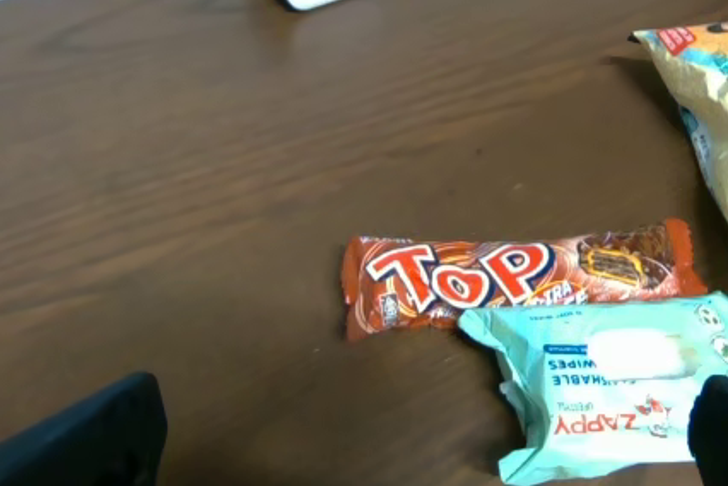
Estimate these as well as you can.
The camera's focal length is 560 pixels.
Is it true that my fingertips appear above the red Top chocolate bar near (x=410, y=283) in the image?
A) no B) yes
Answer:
A) no
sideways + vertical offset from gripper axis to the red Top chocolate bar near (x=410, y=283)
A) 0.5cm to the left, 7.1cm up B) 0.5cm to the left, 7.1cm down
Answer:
B) 0.5cm to the left, 7.1cm down
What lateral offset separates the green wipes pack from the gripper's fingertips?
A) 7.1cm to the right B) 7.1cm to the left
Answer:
A) 7.1cm to the right
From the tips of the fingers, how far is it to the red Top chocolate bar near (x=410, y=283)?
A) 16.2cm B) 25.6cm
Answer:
A) 16.2cm
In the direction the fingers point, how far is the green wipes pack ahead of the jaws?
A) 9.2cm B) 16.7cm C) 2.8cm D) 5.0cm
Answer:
A) 9.2cm
